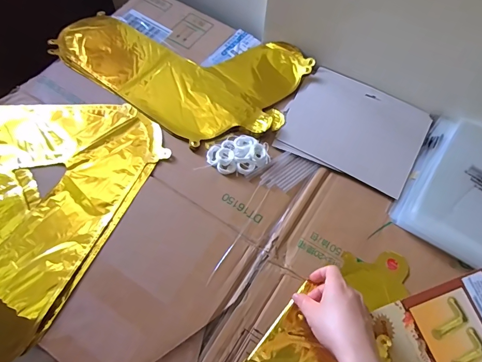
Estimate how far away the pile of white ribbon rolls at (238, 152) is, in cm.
51.2
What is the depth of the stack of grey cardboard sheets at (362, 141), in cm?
54.5
